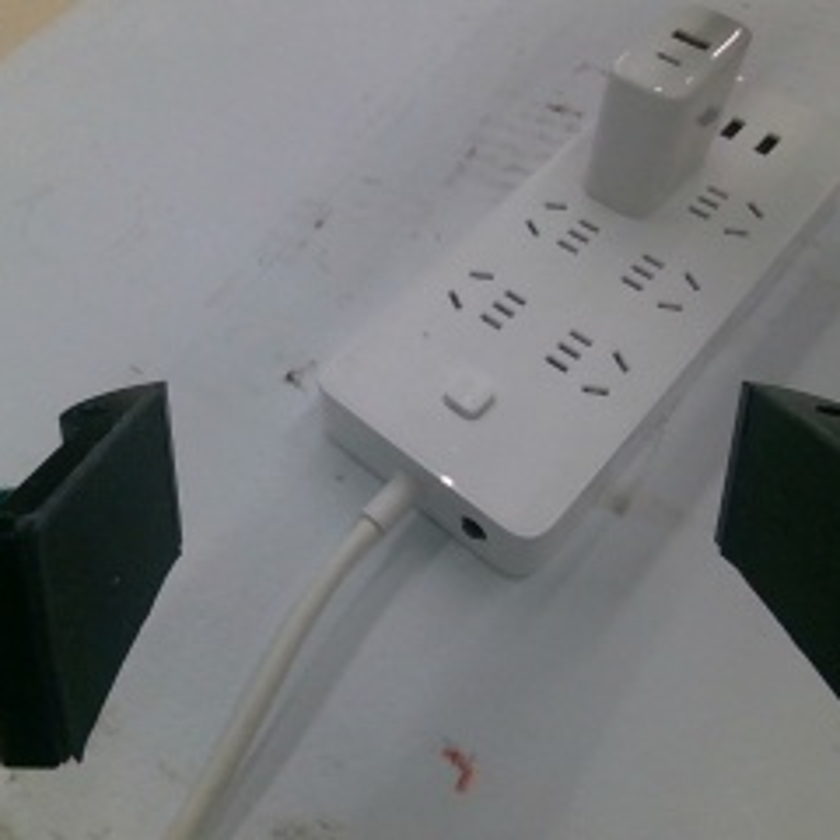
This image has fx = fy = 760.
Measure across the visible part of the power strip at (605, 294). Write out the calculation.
True size ≈ 8.8 cm
Edge pixels: (497, 207), (697, 367)
Size in the image = √((697 - 497)² + (367 - 207)²) = 256 px
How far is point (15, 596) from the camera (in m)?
0.071
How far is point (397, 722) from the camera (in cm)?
21.0
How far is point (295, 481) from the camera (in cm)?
25.1
